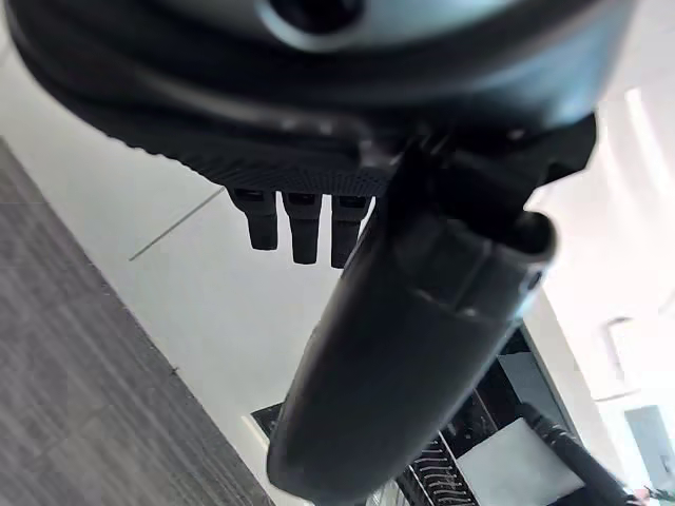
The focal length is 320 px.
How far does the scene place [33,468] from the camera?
1.739 ft

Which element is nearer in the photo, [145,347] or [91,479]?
[91,479]

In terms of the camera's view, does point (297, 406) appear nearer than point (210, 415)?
Yes

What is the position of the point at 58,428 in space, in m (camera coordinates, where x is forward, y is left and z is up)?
(0.581, 0.536, -0.300)

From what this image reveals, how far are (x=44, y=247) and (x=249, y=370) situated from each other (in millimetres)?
514

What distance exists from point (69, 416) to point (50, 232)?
1.314 feet

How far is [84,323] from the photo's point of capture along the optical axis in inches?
27.19

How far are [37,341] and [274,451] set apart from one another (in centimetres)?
79.8

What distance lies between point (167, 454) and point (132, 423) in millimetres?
104

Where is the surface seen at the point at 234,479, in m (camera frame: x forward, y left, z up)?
(0.796, 0.291, -0.531)

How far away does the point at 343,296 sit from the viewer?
6.2 cm

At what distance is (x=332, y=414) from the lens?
0.064 meters

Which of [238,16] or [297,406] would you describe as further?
[297,406]

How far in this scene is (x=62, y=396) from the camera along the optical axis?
60.6 cm

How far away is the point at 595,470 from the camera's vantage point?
31.1 centimetres

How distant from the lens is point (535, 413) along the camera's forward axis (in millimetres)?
381

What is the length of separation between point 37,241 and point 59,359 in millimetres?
263

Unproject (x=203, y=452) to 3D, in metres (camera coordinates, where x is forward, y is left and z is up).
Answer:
(0.765, 0.355, -0.448)

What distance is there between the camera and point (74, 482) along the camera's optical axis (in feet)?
1.851

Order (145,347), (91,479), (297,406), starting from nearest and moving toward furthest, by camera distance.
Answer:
(297,406), (91,479), (145,347)

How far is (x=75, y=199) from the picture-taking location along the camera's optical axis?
2.337ft

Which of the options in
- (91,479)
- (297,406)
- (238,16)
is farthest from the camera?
(91,479)

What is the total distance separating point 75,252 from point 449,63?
37.35 inches
